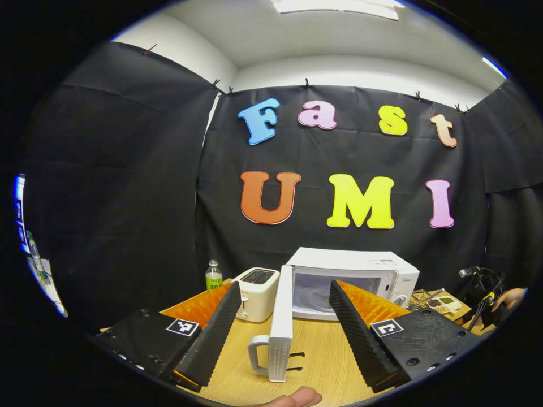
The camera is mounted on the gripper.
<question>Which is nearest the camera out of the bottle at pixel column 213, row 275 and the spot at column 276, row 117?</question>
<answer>the bottle at pixel column 213, row 275</answer>
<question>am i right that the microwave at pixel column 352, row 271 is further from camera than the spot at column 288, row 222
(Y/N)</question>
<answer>N</answer>
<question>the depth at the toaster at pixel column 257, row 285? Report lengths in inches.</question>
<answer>~18.7 in</answer>
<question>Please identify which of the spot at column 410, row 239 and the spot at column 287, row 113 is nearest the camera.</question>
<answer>the spot at column 410, row 239</answer>
